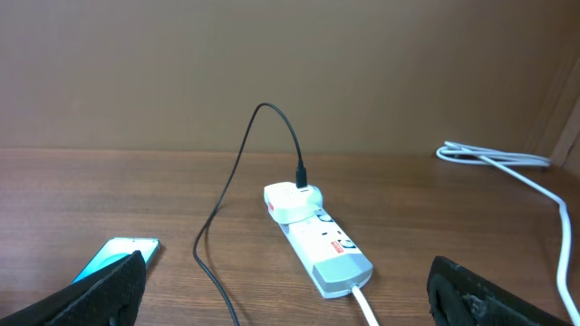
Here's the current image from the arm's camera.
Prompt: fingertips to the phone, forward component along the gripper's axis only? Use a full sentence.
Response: To be level with the phone, the gripper must still advance 0.209 m.

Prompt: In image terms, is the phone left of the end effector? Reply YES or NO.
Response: YES

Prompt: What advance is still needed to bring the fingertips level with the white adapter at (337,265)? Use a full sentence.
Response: Measured along the approach axis, the fingertips are short of the white adapter at (337,265) by 0.170 m.

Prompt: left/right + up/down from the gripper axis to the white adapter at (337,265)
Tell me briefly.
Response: You'd move 0.053 m right and 0.161 m down.

